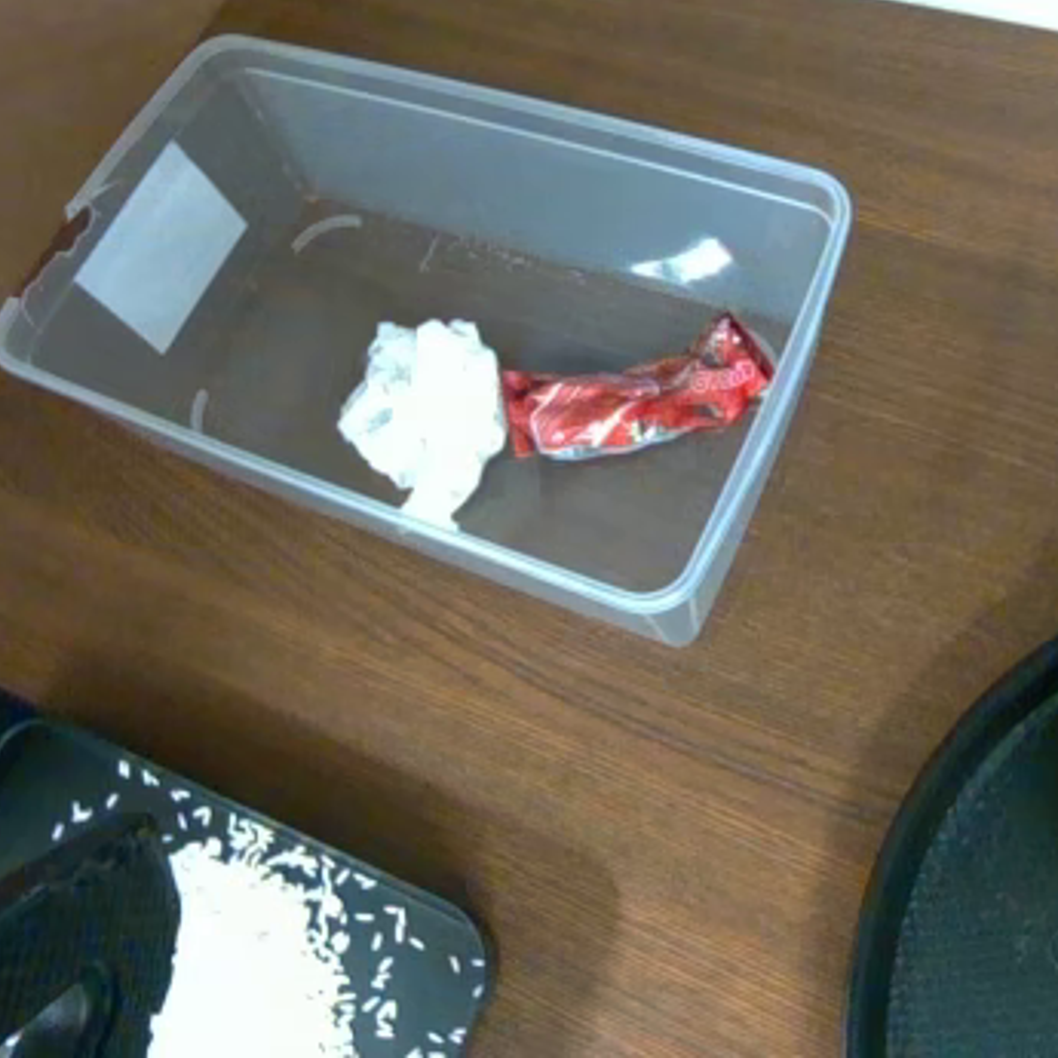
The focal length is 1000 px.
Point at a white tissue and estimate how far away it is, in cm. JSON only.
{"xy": [421, 424], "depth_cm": 43.2}
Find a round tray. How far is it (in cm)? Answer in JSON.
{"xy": [1001, 964], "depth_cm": 35.3}
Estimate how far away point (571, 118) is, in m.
0.42
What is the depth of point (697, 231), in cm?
43.1
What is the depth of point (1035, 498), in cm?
42.3
